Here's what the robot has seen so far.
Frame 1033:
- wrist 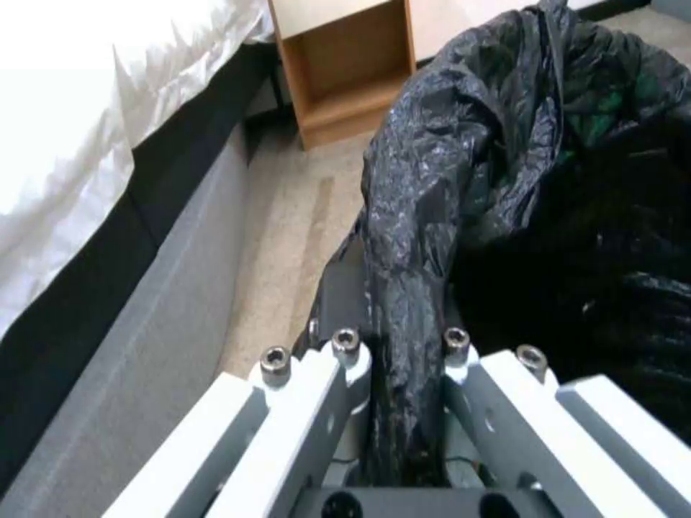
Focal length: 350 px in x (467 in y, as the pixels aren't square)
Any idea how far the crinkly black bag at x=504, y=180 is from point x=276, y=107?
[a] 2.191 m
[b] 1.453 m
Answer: b
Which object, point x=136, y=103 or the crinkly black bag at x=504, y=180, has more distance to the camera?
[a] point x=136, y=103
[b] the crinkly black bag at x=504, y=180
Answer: a
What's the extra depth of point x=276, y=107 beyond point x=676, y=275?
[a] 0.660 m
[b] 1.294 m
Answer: b
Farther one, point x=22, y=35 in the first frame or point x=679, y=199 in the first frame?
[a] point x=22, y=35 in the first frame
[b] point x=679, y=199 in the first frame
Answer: a
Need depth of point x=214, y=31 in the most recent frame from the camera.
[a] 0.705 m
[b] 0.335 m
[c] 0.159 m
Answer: a
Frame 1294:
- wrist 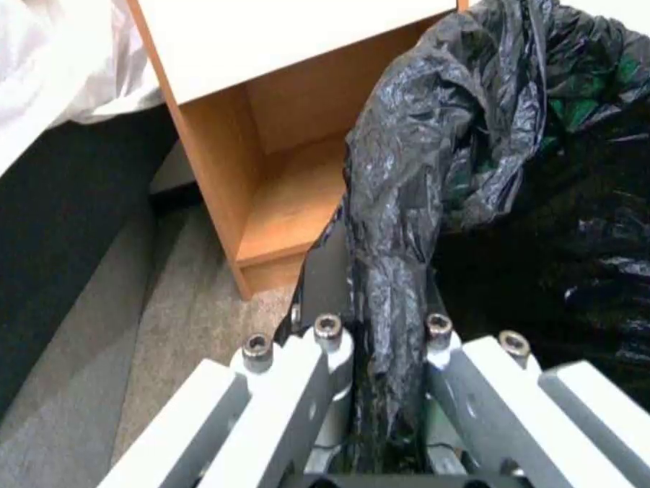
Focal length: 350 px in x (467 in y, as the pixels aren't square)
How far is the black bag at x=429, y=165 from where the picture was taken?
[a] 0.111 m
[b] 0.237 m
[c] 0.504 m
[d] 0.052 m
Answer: a
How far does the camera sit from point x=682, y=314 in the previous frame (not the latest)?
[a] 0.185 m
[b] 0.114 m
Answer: a
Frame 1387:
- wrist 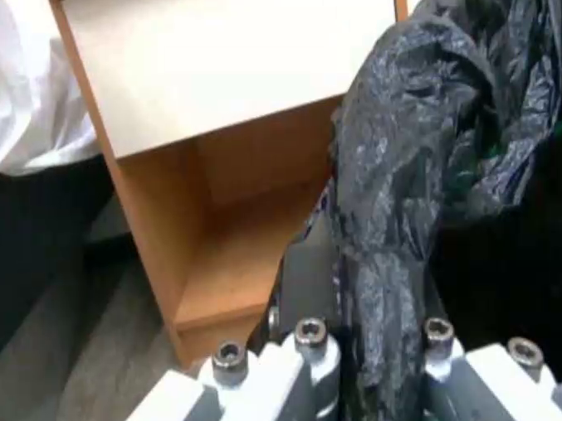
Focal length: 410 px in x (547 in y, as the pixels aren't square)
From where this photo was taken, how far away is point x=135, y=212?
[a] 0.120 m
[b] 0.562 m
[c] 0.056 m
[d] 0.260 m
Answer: b
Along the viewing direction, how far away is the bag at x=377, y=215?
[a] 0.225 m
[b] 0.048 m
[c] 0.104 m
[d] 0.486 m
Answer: c
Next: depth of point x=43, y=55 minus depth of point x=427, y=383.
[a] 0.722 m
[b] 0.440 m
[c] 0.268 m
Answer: b
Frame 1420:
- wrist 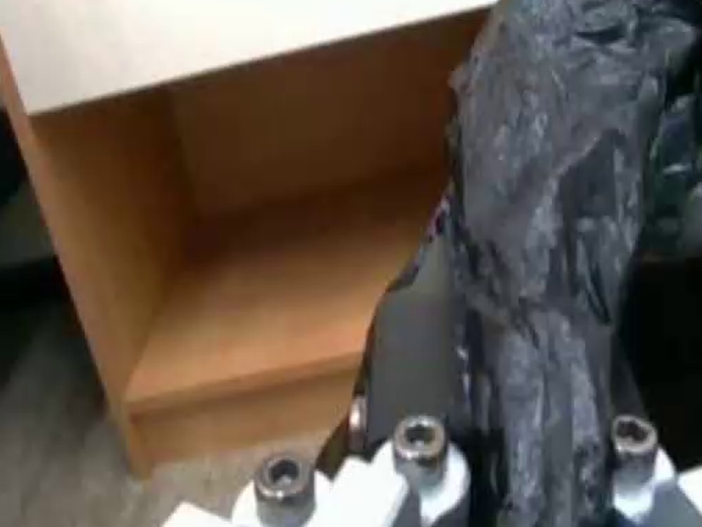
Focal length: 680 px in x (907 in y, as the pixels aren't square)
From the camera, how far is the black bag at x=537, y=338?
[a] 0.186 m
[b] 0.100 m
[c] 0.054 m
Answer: b
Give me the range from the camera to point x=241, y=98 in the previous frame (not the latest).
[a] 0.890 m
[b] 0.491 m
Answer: b
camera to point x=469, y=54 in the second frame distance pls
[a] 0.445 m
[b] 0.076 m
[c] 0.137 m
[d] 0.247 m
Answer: c
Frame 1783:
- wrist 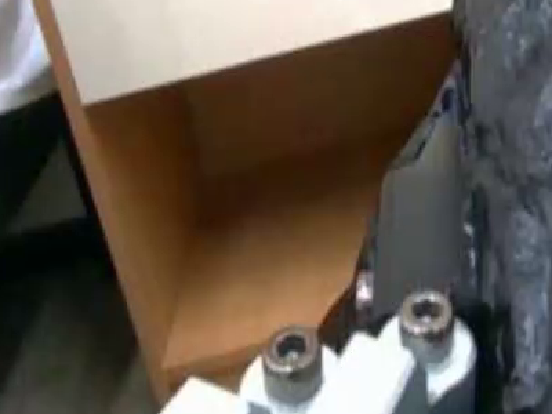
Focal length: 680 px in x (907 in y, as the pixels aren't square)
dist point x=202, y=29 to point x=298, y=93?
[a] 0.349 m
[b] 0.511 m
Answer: a
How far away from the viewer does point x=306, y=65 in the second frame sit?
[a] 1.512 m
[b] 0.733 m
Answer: b
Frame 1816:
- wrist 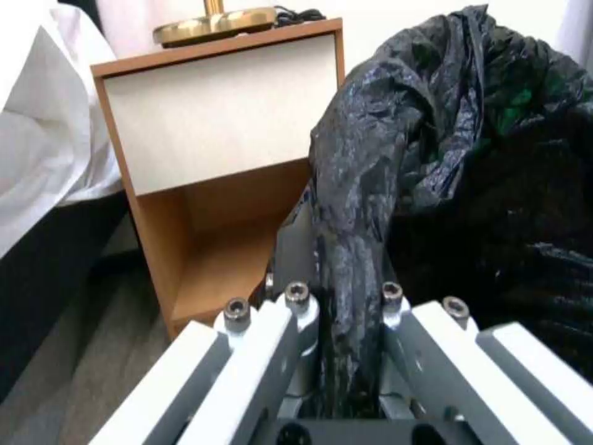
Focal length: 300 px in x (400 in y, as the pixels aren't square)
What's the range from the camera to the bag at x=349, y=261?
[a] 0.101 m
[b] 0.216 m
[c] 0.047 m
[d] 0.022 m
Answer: a
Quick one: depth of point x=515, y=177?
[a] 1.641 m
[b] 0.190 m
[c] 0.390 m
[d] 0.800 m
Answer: b
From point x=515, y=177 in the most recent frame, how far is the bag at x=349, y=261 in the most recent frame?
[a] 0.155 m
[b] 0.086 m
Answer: a
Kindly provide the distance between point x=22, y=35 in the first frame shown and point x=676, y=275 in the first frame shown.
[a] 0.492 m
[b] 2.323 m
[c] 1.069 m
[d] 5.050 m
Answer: a
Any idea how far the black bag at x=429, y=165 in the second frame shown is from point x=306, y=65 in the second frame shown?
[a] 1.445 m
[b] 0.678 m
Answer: b
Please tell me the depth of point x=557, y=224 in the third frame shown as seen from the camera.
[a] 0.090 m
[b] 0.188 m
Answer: b
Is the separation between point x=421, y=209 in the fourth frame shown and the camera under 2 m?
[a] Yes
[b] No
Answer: a
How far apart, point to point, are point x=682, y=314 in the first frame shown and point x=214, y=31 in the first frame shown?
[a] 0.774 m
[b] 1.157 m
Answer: a
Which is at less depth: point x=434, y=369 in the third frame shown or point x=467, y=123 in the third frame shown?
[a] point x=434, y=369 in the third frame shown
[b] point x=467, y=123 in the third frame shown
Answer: a
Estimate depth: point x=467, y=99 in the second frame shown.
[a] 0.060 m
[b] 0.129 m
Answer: b
